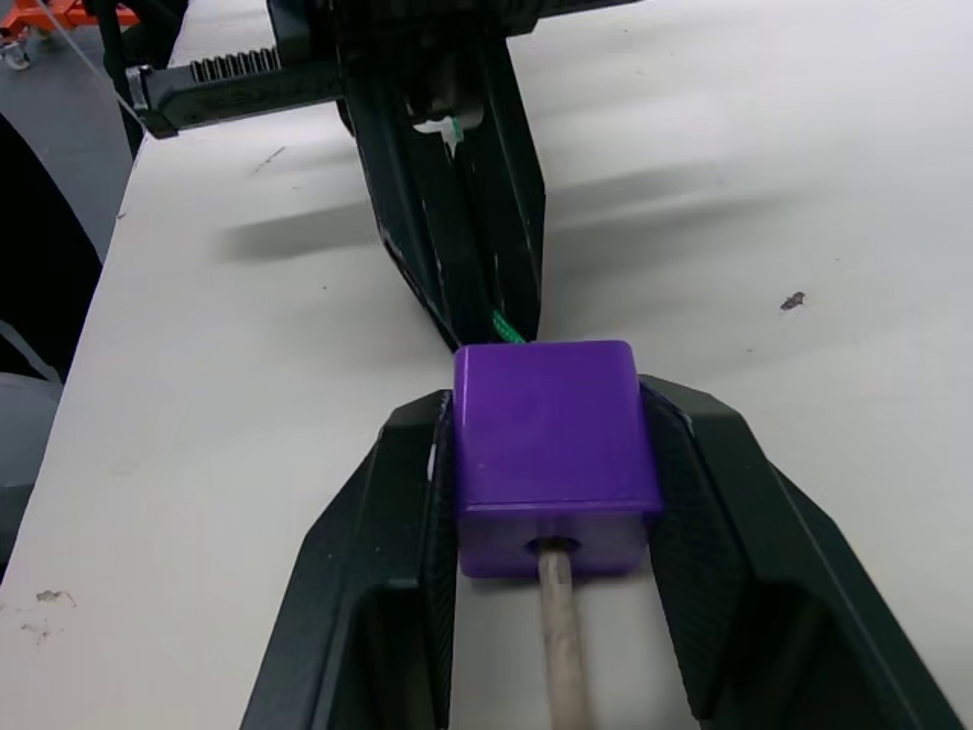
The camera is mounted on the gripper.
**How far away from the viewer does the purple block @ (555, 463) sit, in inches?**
Depth: 3.2in.

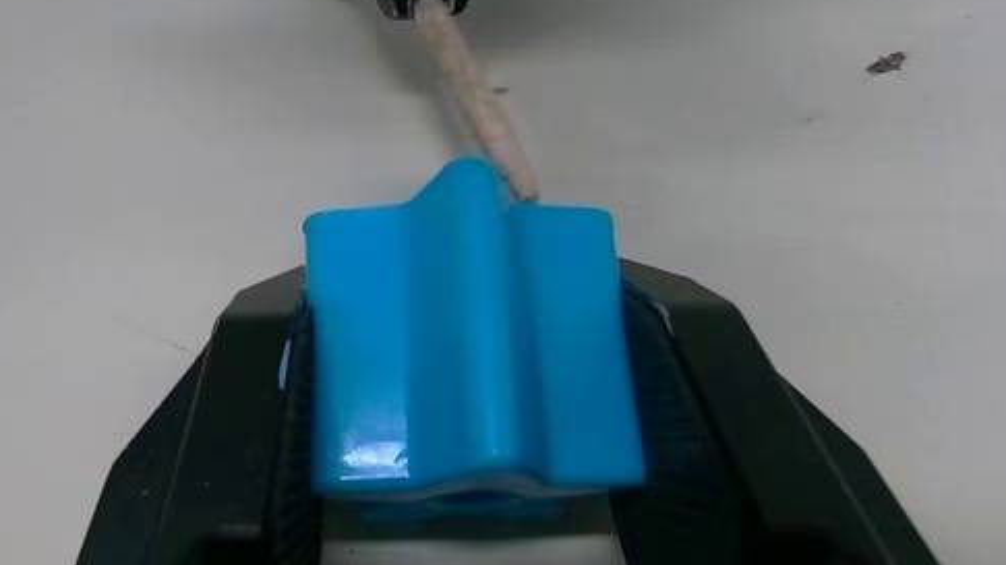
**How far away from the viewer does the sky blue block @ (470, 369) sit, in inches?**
Depth: 2.7in.

